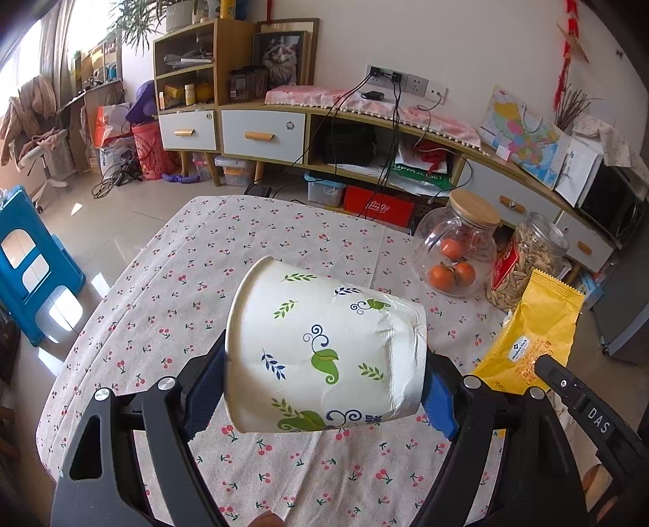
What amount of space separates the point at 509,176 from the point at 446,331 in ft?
2.361

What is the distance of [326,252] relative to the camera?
370 mm

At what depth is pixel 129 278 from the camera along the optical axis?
308mm

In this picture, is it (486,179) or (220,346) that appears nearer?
(220,346)

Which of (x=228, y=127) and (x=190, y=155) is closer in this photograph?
(x=228, y=127)

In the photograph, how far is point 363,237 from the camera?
1.311 ft

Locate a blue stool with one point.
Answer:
(33, 264)

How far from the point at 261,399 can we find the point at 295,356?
0.023 m

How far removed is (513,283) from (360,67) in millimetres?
989

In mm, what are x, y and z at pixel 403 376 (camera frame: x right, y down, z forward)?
(31, 41, 83)

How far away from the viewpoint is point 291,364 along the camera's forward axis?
0.288ft

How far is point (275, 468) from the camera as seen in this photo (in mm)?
171

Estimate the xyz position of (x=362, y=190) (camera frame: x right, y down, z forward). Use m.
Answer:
(0.163, -0.296, 0.916)

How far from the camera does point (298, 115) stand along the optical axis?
749 millimetres

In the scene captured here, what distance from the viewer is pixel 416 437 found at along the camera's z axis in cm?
20.1

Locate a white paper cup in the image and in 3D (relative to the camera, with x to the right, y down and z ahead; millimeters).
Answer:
(325, 349), at (2, 30, 88)

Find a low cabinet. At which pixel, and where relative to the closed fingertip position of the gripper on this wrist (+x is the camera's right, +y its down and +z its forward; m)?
(264, 134), offset (-0.208, -0.536, 0.695)

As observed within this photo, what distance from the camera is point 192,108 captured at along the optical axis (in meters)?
0.812

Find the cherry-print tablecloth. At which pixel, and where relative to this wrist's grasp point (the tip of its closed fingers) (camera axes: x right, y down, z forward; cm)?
(195, 292), offset (-16.4, -0.3, 17.0)

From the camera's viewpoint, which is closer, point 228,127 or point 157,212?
point 228,127

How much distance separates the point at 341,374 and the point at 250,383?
0.116 ft
